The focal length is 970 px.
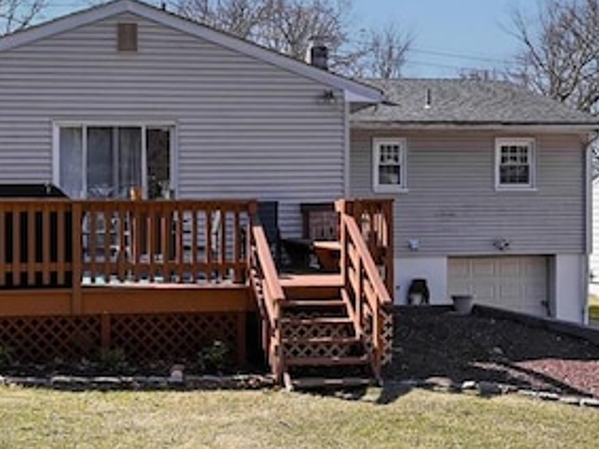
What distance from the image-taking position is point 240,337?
30.0 ft

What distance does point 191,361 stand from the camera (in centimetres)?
901

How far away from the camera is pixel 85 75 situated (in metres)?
12.6

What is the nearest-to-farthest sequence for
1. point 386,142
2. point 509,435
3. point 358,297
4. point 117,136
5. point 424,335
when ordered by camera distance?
point 509,435 < point 358,297 < point 424,335 < point 117,136 < point 386,142

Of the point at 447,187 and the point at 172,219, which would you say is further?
the point at 447,187

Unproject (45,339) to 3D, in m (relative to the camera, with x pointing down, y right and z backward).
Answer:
(1.08, -2.37, -8.92)

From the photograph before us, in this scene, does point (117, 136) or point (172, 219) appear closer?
point (172, 219)

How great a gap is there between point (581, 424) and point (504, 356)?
3000 mm

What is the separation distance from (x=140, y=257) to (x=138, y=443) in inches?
133

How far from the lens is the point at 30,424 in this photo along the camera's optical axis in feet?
20.7

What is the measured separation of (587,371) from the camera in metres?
9.47

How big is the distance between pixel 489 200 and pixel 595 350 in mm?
8841

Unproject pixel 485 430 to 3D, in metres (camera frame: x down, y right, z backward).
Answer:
(1.36, 1.22, -6.54)

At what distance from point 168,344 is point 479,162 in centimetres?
1168

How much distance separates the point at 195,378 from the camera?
817cm

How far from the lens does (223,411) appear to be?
692cm

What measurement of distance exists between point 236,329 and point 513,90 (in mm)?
13857

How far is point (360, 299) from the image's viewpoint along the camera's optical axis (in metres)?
8.60

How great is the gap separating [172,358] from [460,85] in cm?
1404

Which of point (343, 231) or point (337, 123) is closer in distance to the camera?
point (343, 231)

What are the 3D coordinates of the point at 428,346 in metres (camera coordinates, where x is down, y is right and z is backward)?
(1.25, 1.31, -10.12)

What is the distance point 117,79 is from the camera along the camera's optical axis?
498 inches

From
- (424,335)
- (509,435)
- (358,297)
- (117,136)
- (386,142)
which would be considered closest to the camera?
(509,435)
